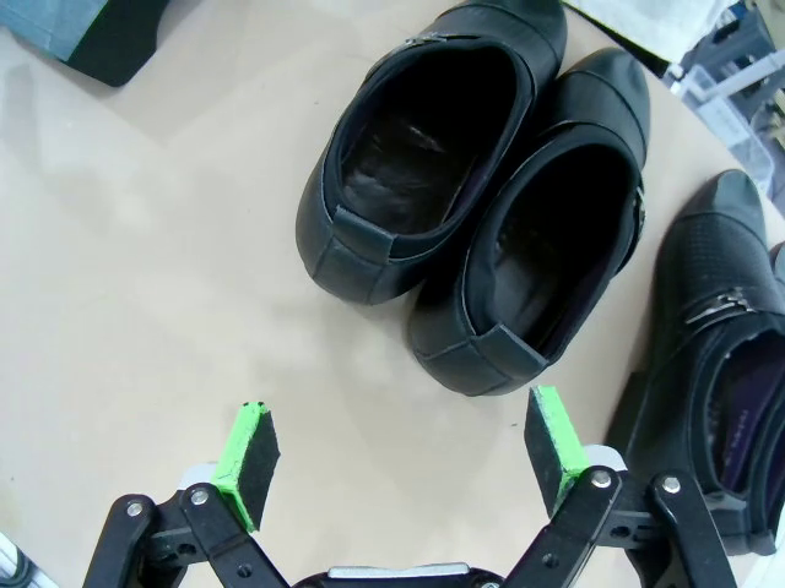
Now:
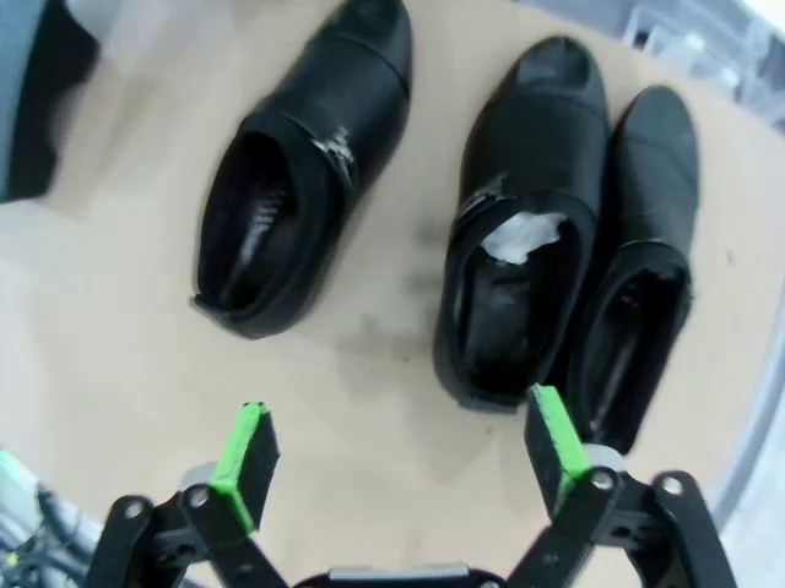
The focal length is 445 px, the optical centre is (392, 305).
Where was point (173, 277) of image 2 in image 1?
[303, 273]
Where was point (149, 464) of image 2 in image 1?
hidden
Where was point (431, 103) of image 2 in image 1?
hidden
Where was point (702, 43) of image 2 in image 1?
hidden
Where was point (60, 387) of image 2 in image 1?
[39, 371]
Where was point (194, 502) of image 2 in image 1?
on the gripper
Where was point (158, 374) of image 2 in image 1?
[231, 403]
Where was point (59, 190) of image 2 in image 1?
[139, 91]
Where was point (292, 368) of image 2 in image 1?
[446, 438]
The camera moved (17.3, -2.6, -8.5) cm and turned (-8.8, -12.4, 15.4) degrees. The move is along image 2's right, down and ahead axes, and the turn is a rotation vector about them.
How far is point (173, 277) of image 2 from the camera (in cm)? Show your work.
In image 1: (303, 273)
Lens distortion: too large to triangulate
Depth ≈ 33.2 cm
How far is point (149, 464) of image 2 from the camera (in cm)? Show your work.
In image 1: hidden, so can't triangulate
Depth ≈ 34.5 cm
